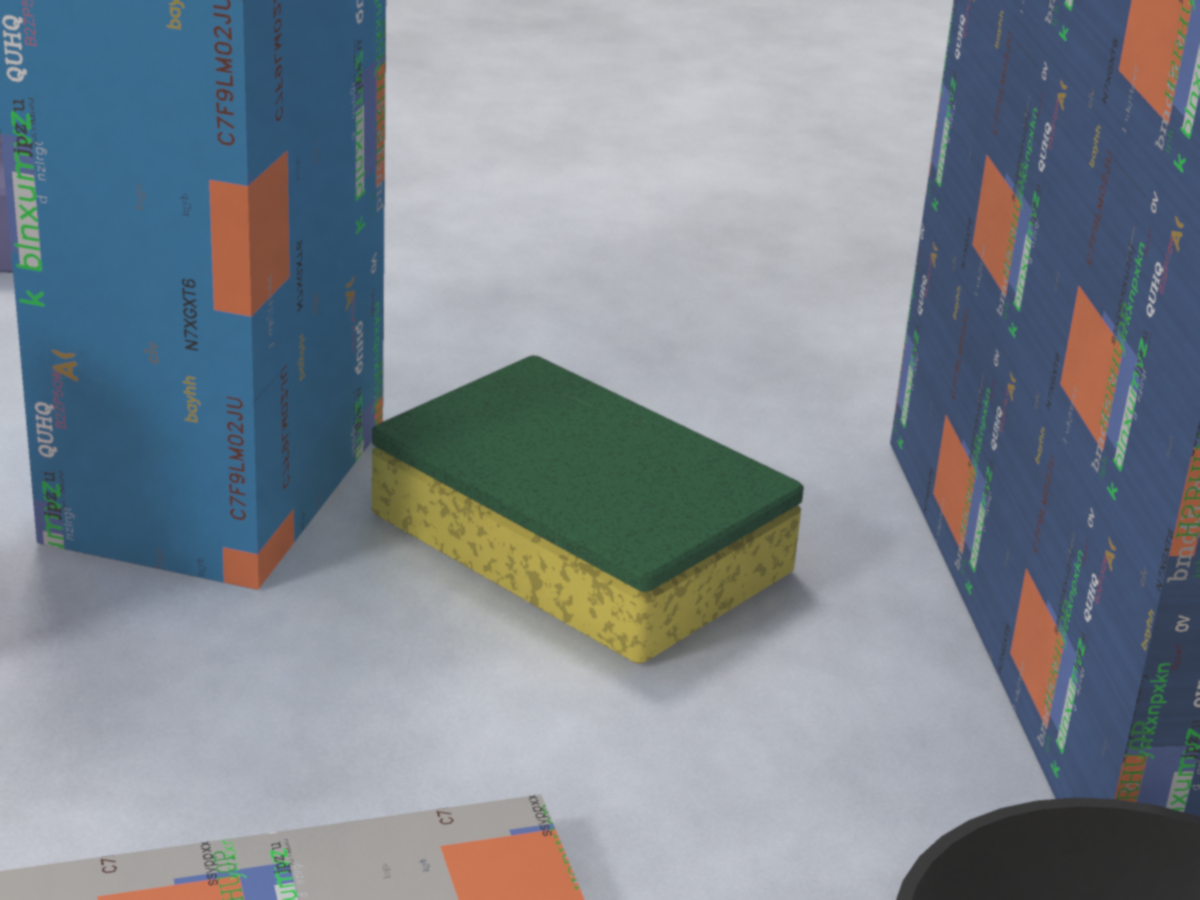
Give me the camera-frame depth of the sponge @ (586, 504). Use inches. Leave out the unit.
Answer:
22.3
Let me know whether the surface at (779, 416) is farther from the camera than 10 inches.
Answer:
yep
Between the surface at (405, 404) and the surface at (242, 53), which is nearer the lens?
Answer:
surface at (242, 53)
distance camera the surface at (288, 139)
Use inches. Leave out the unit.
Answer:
21.1
